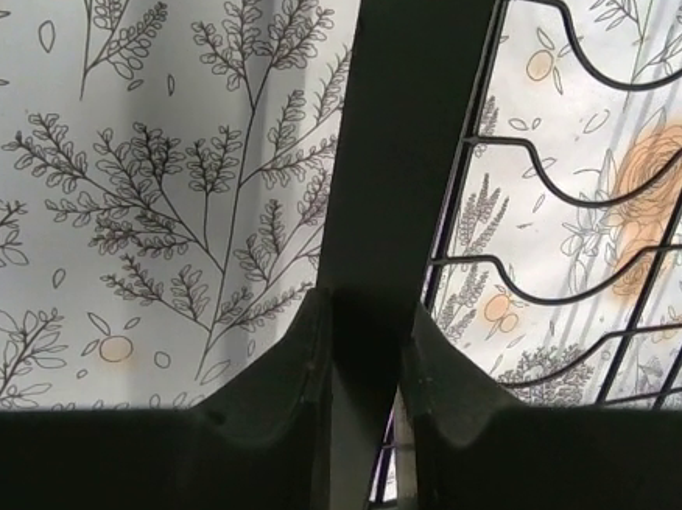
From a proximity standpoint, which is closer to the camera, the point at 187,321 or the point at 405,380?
the point at 405,380

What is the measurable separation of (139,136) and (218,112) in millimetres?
20

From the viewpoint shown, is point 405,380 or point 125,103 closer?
point 405,380

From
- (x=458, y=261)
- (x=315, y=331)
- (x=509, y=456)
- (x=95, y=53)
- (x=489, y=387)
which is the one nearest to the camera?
(x=509, y=456)

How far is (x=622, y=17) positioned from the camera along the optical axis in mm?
179

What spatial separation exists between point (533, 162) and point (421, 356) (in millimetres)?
121

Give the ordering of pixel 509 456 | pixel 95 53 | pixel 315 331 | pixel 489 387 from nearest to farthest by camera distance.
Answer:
1. pixel 509 456
2. pixel 489 387
3. pixel 315 331
4. pixel 95 53

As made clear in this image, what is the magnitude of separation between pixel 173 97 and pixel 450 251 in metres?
0.102

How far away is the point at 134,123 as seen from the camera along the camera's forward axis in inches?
5.80

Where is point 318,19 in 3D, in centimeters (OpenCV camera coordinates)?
(-0.6, -5.8, 14.9)

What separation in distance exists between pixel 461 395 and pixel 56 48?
4.47 inches

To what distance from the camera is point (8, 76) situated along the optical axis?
133 millimetres

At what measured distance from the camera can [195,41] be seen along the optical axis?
5.60 inches

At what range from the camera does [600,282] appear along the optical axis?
238 mm

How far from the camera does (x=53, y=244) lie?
15.6 centimetres

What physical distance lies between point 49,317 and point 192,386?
4.8 centimetres

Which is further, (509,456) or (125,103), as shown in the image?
(125,103)

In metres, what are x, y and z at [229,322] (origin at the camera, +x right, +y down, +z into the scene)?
(-0.033, 0.020, 0.187)

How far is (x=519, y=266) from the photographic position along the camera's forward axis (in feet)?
0.715

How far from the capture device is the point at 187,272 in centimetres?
17.3

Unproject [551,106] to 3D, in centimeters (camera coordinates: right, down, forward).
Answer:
(6.6, -4.7, 18.7)

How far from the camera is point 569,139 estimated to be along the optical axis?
7.72 inches

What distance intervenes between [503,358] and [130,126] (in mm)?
164
